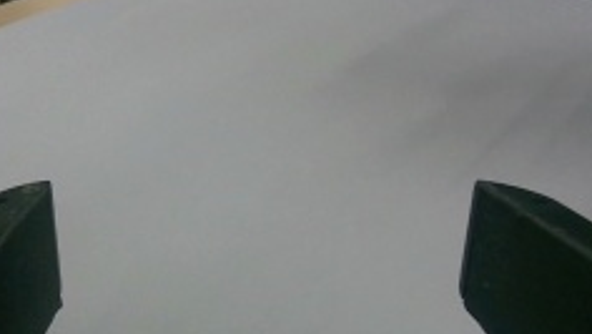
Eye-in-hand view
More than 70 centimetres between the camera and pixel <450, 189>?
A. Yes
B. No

B

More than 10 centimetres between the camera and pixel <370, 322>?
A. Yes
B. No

A

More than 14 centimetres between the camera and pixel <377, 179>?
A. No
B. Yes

B

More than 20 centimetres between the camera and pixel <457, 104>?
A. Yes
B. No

A

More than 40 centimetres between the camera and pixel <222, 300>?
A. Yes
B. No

B

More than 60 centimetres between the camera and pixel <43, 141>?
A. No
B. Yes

A

